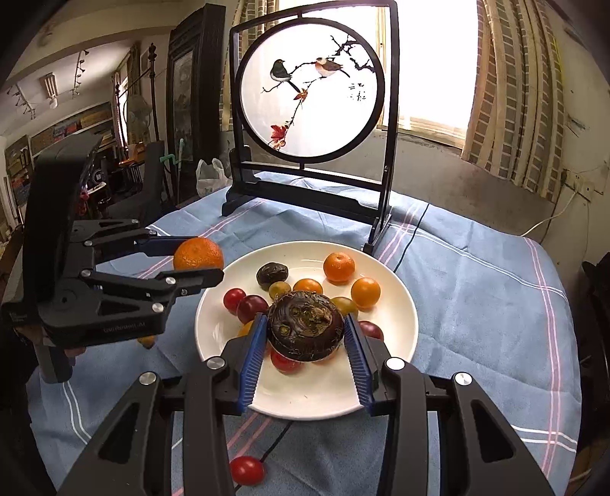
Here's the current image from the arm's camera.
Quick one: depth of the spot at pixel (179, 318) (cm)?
27.6
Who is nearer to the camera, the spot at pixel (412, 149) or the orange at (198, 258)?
orange at (198, 258)
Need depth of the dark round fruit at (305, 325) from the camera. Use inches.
4.6
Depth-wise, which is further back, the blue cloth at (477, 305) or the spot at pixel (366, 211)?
spot at pixel (366, 211)
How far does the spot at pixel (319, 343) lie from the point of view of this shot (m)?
0.114
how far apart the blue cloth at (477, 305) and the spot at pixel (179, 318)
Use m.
0.431
